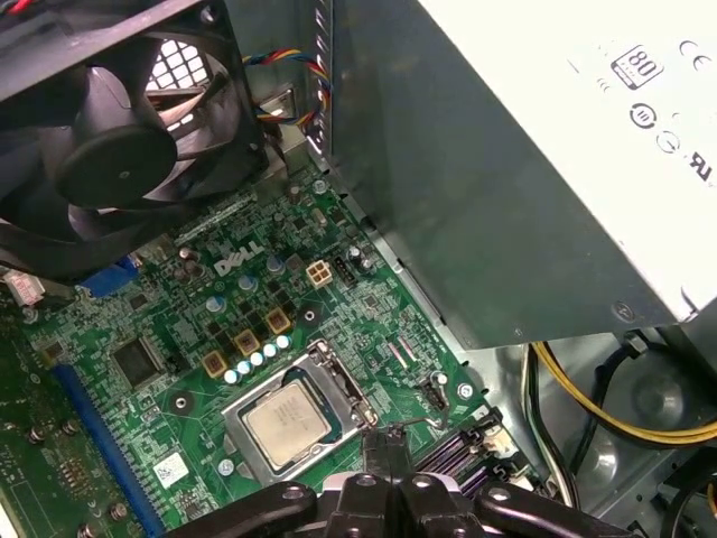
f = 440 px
Operator: The power supply seen at x=504, y=201 farther than point x=668, y=192 by, in metres? Tell me briefly.
Robot: Something like 0.025 m.
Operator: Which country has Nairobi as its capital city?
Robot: Nairobi is the capital city of Kenya.
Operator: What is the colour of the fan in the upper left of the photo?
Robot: The fan is black.
Operator: For this image, is the white paper label seen at x=661, y=102 less than 0.22 m away from the camera?
Robot: yes
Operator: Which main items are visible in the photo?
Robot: Fan, motherboard, processor, power supply, cables, gripper
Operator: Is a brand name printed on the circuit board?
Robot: Yes, it is.
Operator: Can you tell how far the fan seen at x=113, y=145 is from the camera, in metres? Tell me briefly.
Robot: That's 0.125 m.
